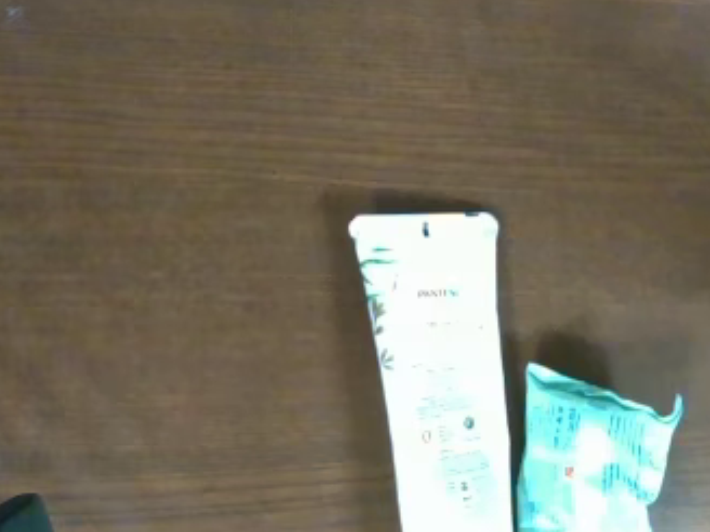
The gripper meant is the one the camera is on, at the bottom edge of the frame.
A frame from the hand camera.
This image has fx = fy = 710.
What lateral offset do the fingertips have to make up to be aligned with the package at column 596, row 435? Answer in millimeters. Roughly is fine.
right by 86 mm
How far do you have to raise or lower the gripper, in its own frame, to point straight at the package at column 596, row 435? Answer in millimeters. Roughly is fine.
down by 138 mm
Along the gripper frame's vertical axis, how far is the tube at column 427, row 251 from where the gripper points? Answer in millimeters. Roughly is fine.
down by 65 mm
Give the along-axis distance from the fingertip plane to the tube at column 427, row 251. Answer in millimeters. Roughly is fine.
242 mm
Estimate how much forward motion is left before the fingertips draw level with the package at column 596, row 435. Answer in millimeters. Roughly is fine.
194 mm
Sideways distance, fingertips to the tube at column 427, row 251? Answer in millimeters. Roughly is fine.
right by 7 mm
